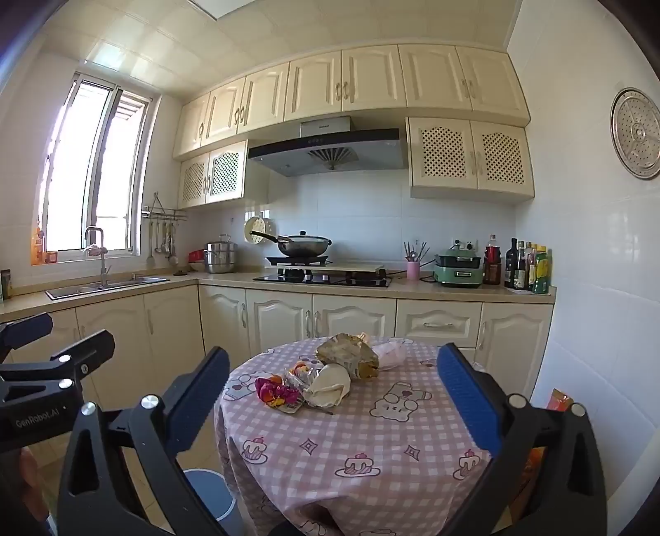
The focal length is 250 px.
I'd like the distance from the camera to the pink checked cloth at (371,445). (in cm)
It's about 29.8 cm away.

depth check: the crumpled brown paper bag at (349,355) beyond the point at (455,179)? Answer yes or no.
no

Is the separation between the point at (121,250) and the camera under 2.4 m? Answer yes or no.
yes

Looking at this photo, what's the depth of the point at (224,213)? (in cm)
Depth: 207.3 cm.

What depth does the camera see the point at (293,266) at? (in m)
It's 1.469 m away.

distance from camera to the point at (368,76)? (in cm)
Depth: 117.2 cm.

